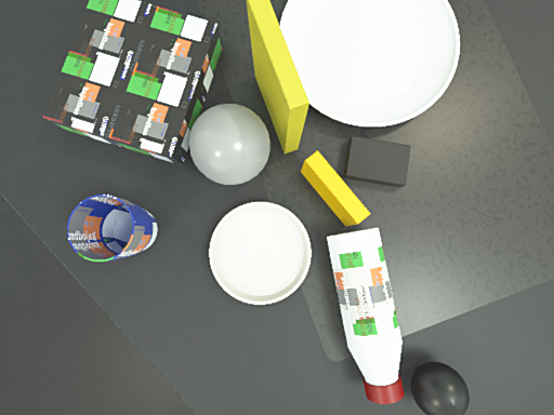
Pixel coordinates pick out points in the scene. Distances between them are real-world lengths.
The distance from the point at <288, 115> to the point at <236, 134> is 1.8 inches.
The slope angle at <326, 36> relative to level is 0 degrees.
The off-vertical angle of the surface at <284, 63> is 90 degrees.
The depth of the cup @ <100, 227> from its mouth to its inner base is 2.3 inches.
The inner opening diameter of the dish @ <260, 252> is 3.3 inches.
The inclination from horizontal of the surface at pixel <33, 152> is 0 degrees.
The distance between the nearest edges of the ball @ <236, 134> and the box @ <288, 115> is 0.4 inches.
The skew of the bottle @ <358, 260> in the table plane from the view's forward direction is 14 degrees.
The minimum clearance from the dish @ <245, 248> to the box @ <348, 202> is 1.2 inches.
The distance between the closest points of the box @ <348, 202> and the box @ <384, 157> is 0.6 inches.
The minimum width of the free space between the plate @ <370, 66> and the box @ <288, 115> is 0.5 inches.
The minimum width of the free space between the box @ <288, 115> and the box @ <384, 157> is 1.8 inches.
